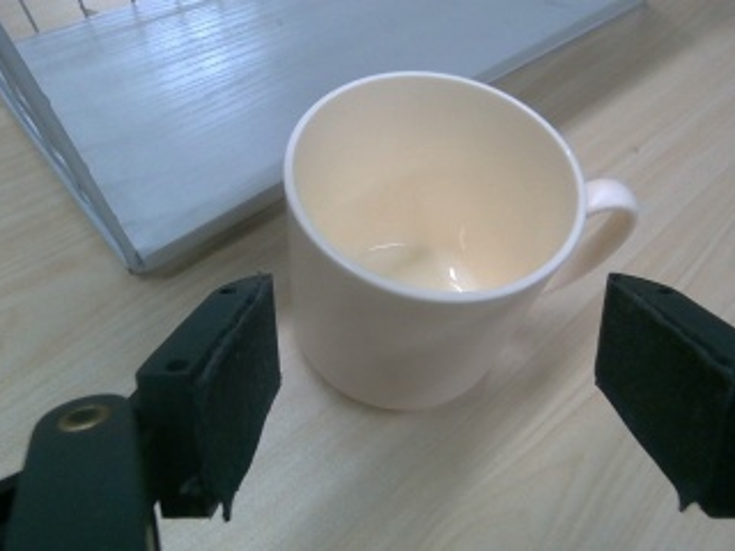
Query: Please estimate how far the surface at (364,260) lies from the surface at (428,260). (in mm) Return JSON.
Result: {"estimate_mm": 29}
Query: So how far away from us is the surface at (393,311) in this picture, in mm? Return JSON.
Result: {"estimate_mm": 120}
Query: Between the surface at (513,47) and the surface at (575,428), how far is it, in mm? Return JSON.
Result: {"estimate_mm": 222}
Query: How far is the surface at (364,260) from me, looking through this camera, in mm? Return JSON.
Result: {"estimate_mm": 219}
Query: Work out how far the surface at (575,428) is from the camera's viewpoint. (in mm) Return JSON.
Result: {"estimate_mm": 193}
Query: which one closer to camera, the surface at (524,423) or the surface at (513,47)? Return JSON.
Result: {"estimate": "surface at (524,423)"}
